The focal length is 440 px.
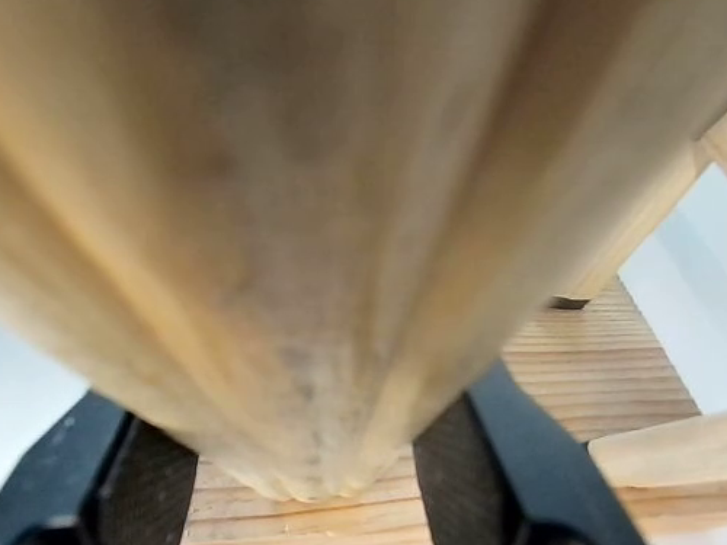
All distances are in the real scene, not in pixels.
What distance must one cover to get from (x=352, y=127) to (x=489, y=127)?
12mm

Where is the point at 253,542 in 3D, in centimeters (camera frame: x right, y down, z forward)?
(-3.7, 9.1, 14.1)

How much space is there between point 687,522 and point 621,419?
42 mm

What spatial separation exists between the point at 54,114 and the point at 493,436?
6.2 cm

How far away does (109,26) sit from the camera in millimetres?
32

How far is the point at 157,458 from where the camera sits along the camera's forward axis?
6.4 cm

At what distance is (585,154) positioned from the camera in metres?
0.043

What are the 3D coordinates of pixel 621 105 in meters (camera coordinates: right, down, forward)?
(0.022, -0.014, 0.041)

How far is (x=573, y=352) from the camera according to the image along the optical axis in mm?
214

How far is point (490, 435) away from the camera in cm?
6.2

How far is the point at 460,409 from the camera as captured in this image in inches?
2.66

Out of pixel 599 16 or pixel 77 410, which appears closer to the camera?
pixel 599 16

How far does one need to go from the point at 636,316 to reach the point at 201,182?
0.793 feet

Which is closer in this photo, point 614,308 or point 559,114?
point 559,114

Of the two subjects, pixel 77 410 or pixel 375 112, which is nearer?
pixel 375 112

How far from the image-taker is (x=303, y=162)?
0.039 metres

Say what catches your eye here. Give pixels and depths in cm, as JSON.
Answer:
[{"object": "leg", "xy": [301, 182], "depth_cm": 4.0}]

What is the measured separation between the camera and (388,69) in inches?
1.42
